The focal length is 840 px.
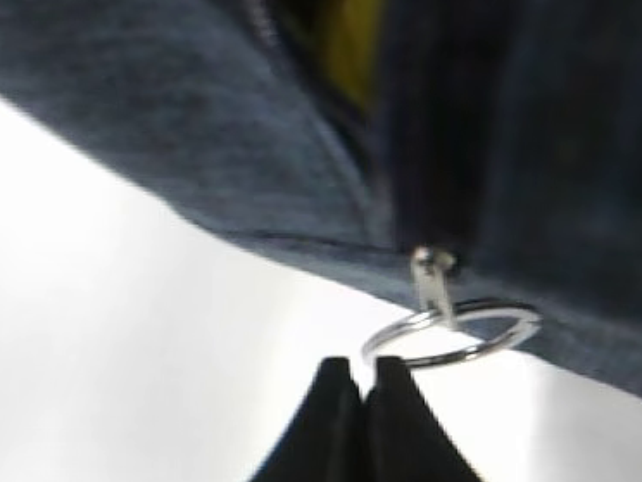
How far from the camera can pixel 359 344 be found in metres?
0.202

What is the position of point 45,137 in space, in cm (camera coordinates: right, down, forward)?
(-7.8, -2.9, 24.5)

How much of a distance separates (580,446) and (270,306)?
8.1 centimetres

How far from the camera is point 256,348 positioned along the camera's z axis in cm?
21.1

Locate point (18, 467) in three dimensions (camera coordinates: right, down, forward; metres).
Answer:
(-0.080, 0.060, 0.232)

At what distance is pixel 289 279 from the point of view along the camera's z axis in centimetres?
21.1

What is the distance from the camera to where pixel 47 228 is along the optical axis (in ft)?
0.788

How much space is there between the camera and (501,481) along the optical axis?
18.2 cm

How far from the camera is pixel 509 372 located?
7.30 inches

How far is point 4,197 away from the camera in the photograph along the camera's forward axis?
247 millimetres

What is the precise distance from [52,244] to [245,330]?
6.4 cm

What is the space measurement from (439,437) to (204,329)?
131 mm

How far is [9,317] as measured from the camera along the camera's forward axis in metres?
0.240

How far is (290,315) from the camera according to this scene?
210mm

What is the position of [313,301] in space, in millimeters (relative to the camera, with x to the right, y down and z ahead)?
(-2, 15, 207)
